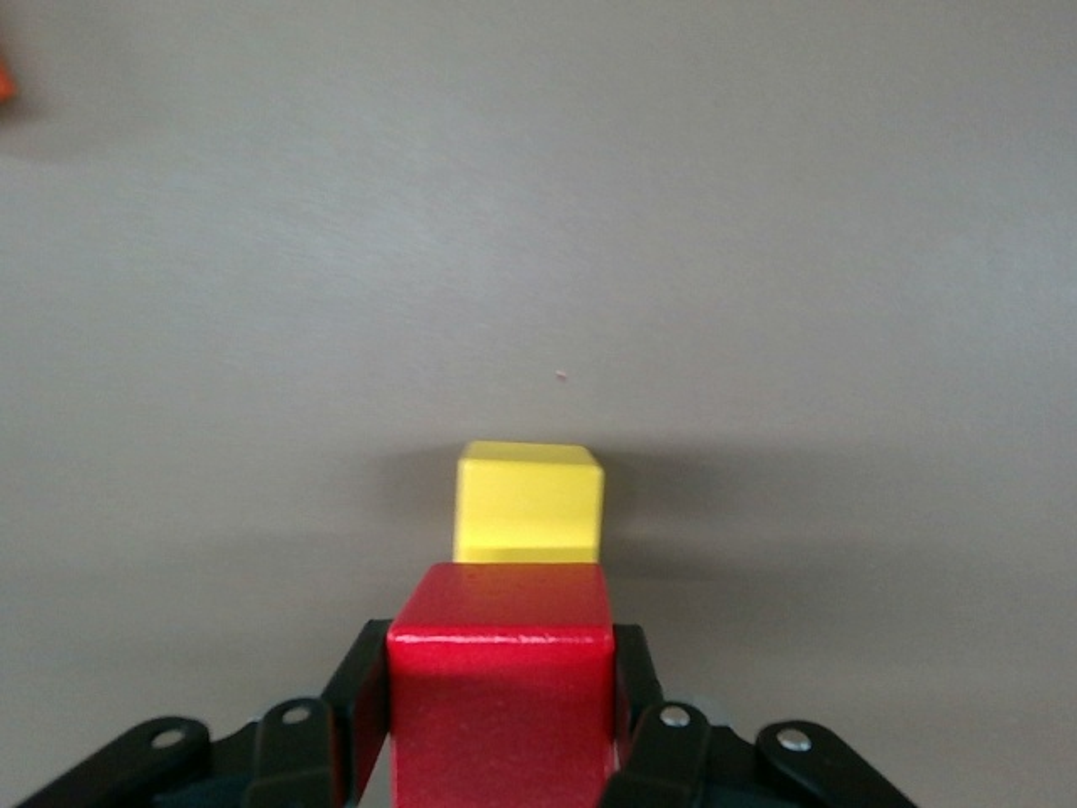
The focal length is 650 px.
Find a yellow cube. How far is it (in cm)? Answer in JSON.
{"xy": [529, 499], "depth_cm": 23.4}
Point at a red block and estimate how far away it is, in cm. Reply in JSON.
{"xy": [502, 672], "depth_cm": 14.2}
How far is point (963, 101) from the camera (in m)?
0.271
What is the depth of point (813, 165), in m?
0.271
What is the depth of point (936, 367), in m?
0.286
